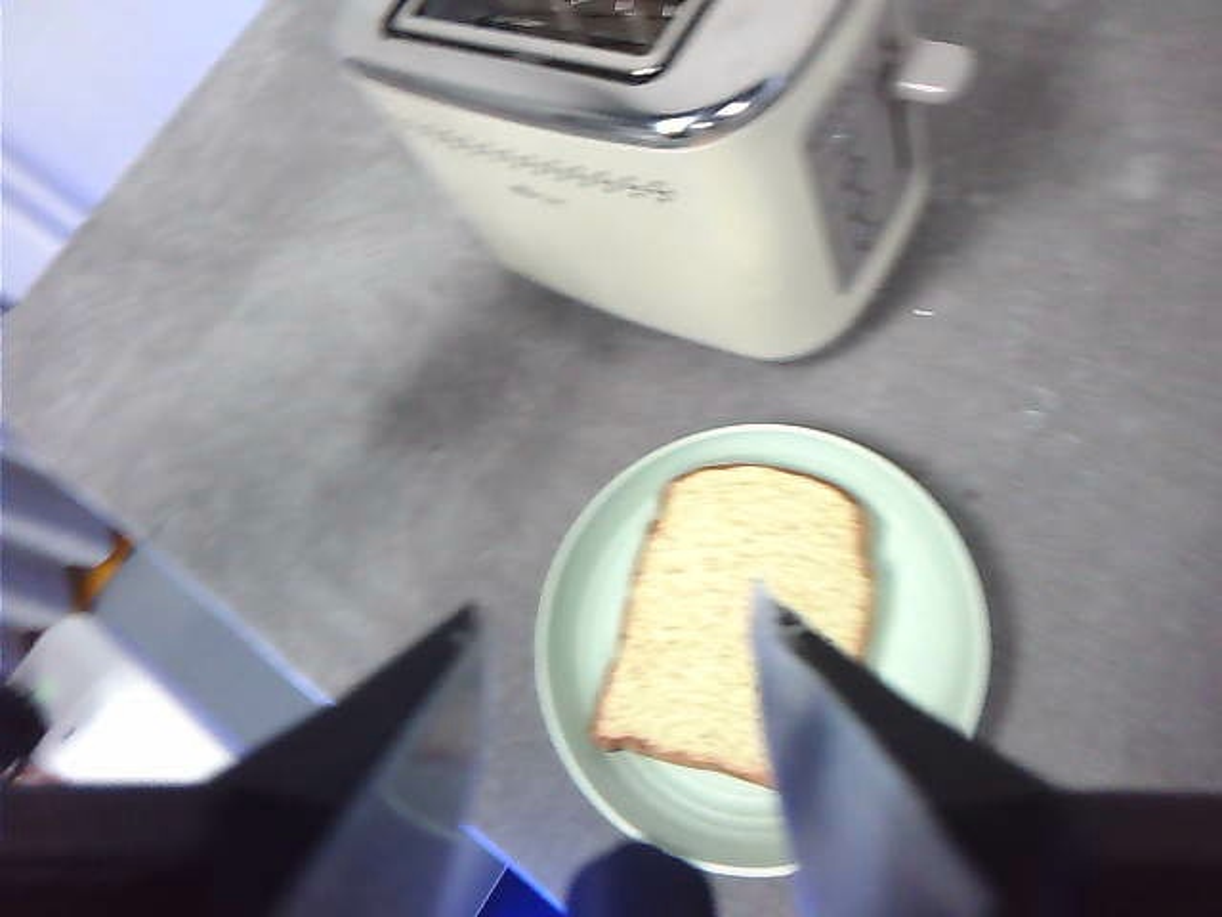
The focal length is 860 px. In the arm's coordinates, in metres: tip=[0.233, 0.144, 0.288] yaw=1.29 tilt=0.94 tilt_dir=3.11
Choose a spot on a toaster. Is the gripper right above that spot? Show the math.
Toaster: at (697, 167)
Going straight down, the gripper lands at: (838, 859)
Offset right in the picture ≈ -0.009 m
Offset up in the picture ≈ 0.219 m
Picture right, in the arm's axes = (cos(yaw), sin(yaw)) = (cos(1.29), sin(1.29)) = (0.277, 0.961)
Picture up, in the arm's axes = (-sin(yaw), cos(yaw)) = (-0.961, 0.277)
Move = offset right · picture right + offset up · picture up = -0.009 · (0.277, 0.961) + 0.219 · (-0.961, 0.277) = (-0.213, 0.052) m
Target = tip + move = (0.233, 0.144) + (-0.213, 0.052) = (0.020, 0.196) m
Length of the move = √((-0.213)² + 0.052²) = 0.219 m
Lined up (within 0.02 m)? 0.219 ≥ 0.02, so no
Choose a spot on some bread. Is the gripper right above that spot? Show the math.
Bread: at (732, 526)
Going straight down, the gripper lands at: (838, 859)
Offset right in the picture ≈ -0.030 m
Offset up in the picture ≈ 0.141 m
Picture right, in the arm's axes = (cos(yaw), sin(yaw)) = (cos(1.29), sin(1.29)) = (0.277, 0.961)
Picture up, in the arm's axes = (-sin(yaw), cos(yaw)) = (-0.961, 0.277)
Move = offset right · picture right + offset up · picture up = -0.030 · (0.277, 0.961) + 0.141 · (-0.961, 0.277) = (-0.144, 0.010) m
Target = tip + move = (0.233, 0.144) + (-0.144, 0.010) = (0.089, 0.154) m
Length of the move = √((-0.144)² + 0.010²) = 0.144 m
Lined up (within 0.02 m)? 0.144 ≥ 0.02, so no
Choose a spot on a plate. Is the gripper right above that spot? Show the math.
Plate: at (711, 820)
Going straight down, the gripper lands at: (838, 859)
Offset right in the picture ≈ -0.050 m
Offset up in the picture ≈ 0.015 m
Picture right, in the arm's axes = (cos(yaw), sin(yaw)) = (cos(1.29), sin(1.29)) = (0.277, 0.961)
Picture up, in the arm's axes = (-sin(yaw), cos(yaw)) = (-0.961, 0.277)
Move = offset right · picture right + offset up · picture up = -0.050 · (0.277, 0.961) + 0.015 · (-0.961, 0.277) = (-0.028, -0.044) m
Target = tip + move = (0.233, 0.144) + (-0.028, -0.044) = (0.205, 0.100) m
Length of the move = √((-0.028)² + (-0.044)²) = 0.052 m
Lined up (within 0.02 m)? 0.052 ≥ 0.02, so no
